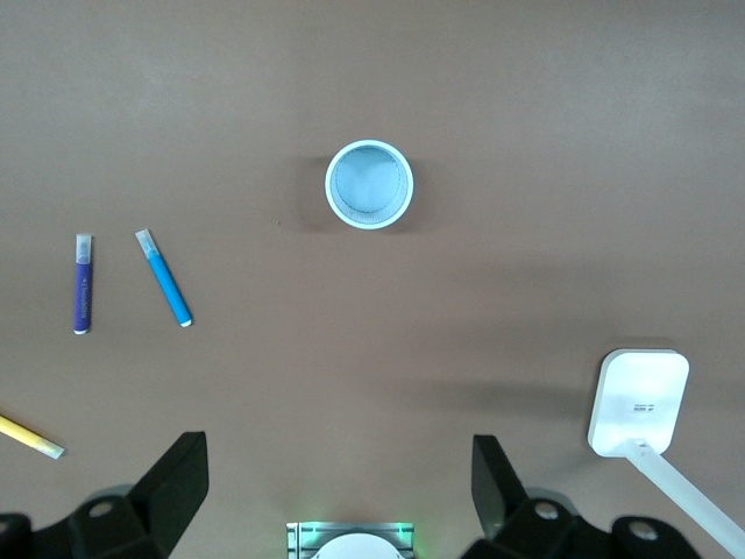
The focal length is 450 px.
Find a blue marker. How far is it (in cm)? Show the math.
Position in the image: (161, 273)
Endpoints: (141, 230), (187, 325)
Size in the image = sqrt((187 - 141)**2 + (325 - 230)**2) = 106 px
Actual size ~ 13.3 cm
Distance = focal length * actual size / size in the image = 450 * 13.3 / 106 = 56.5 cm
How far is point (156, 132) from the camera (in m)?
0.528
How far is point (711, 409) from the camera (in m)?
0.656
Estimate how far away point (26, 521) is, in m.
0.118
